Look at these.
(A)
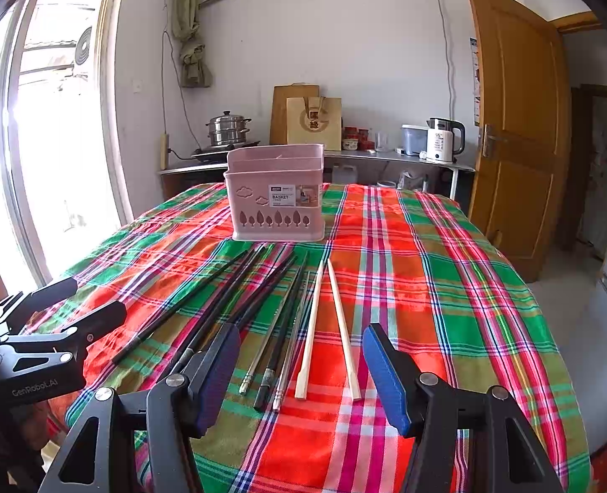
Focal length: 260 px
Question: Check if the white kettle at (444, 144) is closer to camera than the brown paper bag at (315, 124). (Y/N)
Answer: Y.

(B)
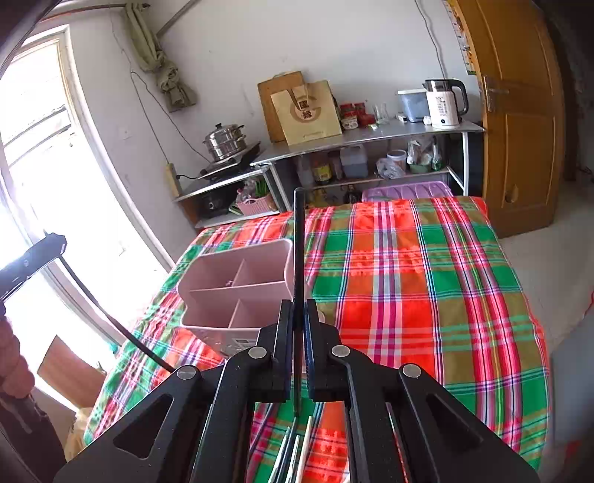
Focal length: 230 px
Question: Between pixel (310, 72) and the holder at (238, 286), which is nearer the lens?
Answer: The holder at (238, 286).

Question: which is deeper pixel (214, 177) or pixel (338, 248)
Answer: Pixel (214, 177).

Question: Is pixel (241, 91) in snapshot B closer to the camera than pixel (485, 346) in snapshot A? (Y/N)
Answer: N.

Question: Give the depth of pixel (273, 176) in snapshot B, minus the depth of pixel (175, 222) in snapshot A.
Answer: 69.2 cm.

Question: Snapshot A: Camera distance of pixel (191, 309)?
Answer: 25.7 cm.

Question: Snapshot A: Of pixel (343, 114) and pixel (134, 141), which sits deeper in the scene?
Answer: Pixel (343, 114).

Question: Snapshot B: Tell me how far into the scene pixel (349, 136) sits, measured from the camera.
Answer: 103.4 cm.

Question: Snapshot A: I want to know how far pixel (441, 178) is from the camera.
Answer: 146.7 cm.

